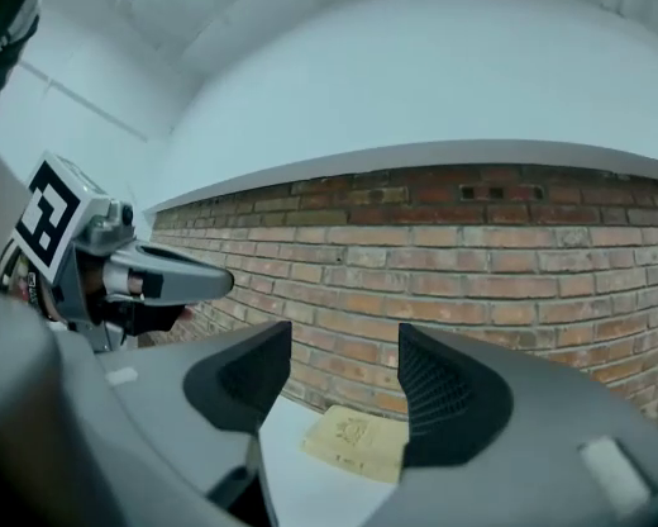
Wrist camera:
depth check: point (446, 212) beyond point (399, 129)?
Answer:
Yes
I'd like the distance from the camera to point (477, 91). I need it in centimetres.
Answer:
Roughly 25.7 centimeters
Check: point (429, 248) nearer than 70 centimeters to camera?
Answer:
Yes
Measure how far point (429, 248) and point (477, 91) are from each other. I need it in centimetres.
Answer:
Roughly 40.7 centimeters
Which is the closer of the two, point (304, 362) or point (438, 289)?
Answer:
Point (438, 289)
